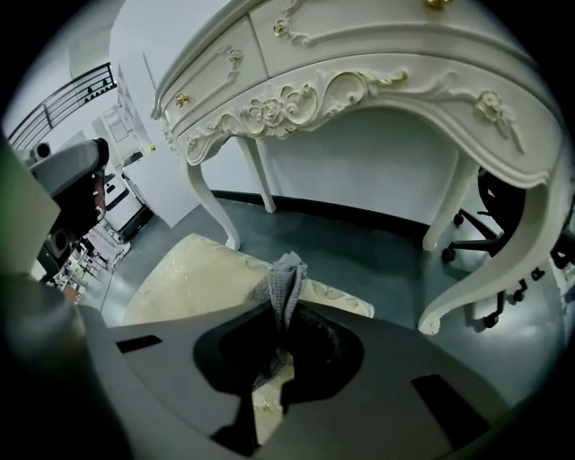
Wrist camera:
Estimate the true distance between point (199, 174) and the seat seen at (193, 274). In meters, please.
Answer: Straight line: 0.461m.
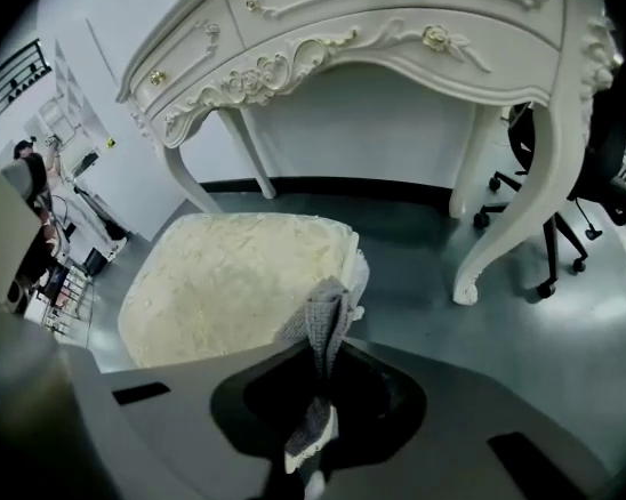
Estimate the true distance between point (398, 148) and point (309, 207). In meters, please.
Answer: Straight line: 0.481m.
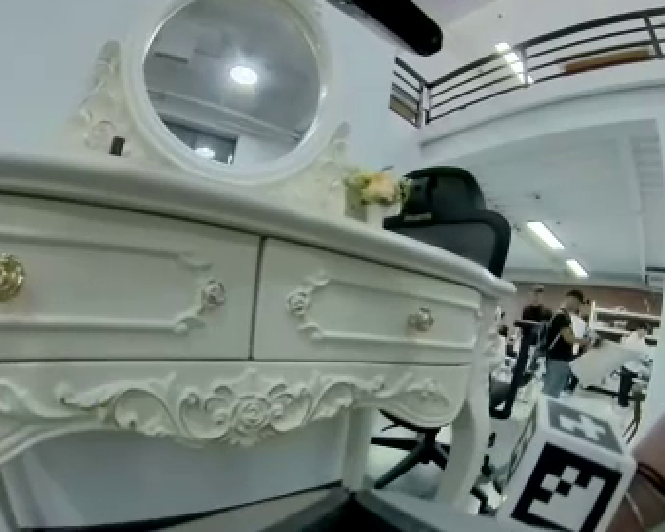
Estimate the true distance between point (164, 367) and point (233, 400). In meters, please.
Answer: Straight line: 0.068m.
